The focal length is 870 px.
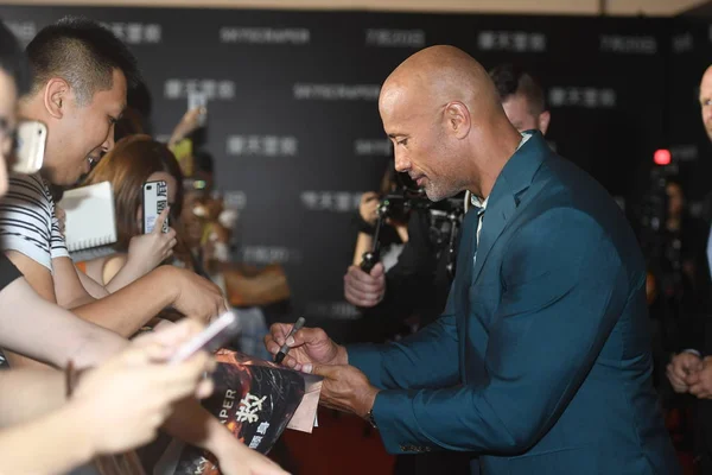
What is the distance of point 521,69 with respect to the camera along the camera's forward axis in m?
2.98

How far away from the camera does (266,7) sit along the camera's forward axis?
593 cm

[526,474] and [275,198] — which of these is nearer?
[526,474]

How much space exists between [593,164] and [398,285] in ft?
11.0

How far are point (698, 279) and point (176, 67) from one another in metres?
4.07

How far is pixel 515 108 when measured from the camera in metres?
2.91

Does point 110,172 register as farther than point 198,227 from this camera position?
No

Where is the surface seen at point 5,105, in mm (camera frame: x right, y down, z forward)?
(-443, -167, 1104)

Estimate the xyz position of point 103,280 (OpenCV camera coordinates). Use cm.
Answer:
(-83, 14, 286)

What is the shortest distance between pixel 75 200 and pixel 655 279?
2.98m

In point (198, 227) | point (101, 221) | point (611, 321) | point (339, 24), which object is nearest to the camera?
point (611, 321)

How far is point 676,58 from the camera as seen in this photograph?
6.00 metres

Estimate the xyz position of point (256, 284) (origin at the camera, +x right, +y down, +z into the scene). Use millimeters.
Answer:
(-494, 234, 4359)

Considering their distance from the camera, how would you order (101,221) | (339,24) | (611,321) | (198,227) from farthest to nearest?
(339,24), (198,227), (101,221), (611,321)

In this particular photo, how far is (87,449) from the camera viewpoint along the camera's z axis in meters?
0.96

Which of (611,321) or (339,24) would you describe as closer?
(611,321)

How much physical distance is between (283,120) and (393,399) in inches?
173

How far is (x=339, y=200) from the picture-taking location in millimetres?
6051

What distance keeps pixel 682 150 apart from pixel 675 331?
84.6 inches

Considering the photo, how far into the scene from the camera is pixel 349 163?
6.05 metres

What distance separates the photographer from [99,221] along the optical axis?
239 centimetres

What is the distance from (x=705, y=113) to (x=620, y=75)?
3.31 meters

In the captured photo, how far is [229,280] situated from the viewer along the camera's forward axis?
4.48 metres
